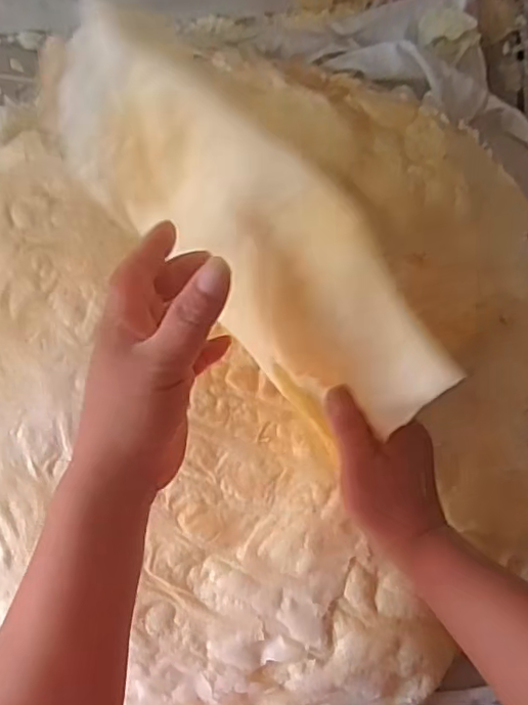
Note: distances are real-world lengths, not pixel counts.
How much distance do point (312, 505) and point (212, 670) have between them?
16.6 centimetres

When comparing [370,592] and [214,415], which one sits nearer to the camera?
[370,592]

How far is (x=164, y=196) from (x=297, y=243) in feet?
0.385

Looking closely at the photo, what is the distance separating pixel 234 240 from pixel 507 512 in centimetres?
30.6

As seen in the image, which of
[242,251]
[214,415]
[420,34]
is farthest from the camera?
[420,34]

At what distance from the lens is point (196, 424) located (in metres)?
0.516

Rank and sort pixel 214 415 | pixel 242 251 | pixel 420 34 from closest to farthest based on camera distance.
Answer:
pixel 242 251 → pixel 214 415 → pixel 420 34

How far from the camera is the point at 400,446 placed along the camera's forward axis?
400 mm

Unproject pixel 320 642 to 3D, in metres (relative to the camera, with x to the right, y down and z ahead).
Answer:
(0.048, 0.240, 0.450)

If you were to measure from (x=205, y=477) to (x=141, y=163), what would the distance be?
0.239 m

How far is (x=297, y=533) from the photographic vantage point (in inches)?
18.63

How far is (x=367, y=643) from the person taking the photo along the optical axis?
44.7cm

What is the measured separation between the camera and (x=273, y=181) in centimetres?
38.6

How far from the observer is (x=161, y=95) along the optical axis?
1.300 feet

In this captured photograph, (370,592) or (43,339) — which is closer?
(370,592)

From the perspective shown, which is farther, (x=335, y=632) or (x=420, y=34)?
(x=420, y=34)

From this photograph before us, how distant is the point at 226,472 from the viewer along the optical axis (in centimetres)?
50.4

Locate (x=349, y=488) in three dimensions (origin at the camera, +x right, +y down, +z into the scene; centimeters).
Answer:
(5.8, 9.7, 39.9)

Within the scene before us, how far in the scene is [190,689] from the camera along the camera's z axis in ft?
1.497

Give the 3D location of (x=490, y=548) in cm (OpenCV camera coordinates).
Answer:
(18.6, 16.6, 47.6)

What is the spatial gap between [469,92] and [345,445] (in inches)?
16.05

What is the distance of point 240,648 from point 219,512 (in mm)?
118

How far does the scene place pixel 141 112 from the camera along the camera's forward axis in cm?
40.9
